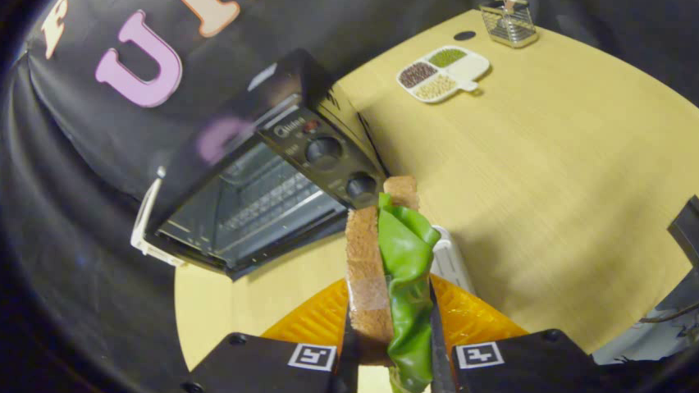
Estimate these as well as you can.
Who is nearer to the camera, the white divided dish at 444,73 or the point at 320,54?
It's the white divided dish at 444,73.
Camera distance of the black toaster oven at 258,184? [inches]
Roughly 19.3 inches.
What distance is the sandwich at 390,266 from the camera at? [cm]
About 10.9 centimeters.
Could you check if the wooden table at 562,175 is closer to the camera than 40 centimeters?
Yes.
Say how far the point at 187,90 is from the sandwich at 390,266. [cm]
About 76.4 centimeters, straight-line.
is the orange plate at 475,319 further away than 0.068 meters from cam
Yes.
